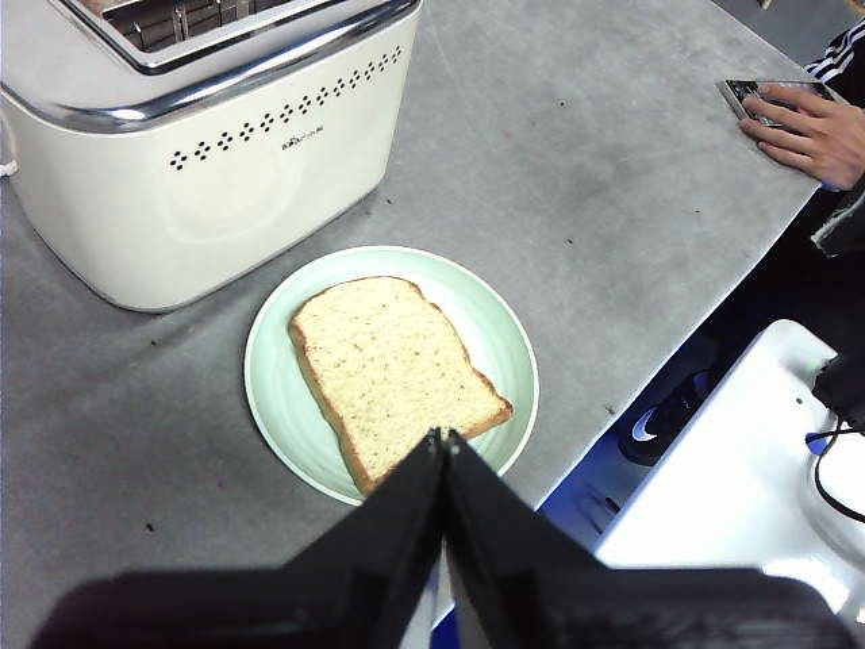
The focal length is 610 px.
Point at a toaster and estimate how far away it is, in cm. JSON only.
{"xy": [202, 161], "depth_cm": 31.9}
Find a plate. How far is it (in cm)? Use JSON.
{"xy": [508, 357], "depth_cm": 45.4}
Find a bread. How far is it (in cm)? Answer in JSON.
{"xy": [389, 372], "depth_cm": 42.2}
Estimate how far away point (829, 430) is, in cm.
49.7
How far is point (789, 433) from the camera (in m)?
0.49
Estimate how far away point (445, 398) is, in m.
0.42
